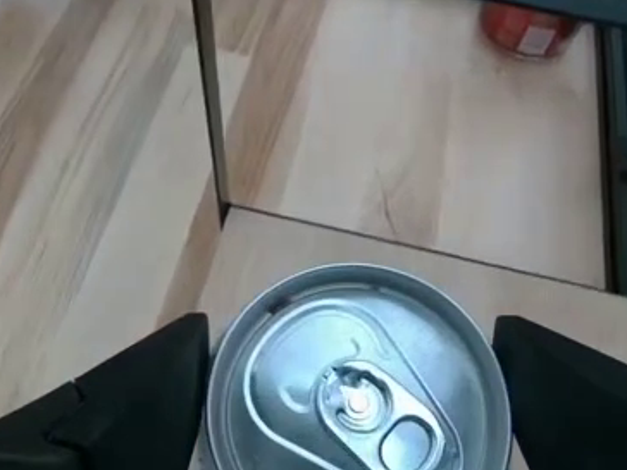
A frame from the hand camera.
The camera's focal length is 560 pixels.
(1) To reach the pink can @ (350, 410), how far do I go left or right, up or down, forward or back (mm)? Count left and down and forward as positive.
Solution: [+1, +8, -11]
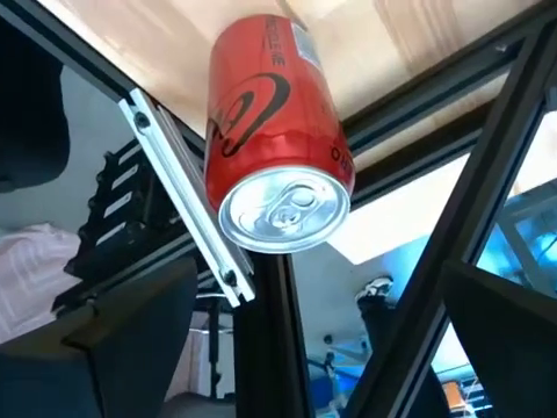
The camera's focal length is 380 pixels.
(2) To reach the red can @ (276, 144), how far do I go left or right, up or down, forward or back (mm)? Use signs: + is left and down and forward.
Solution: [+14, -30, +41]
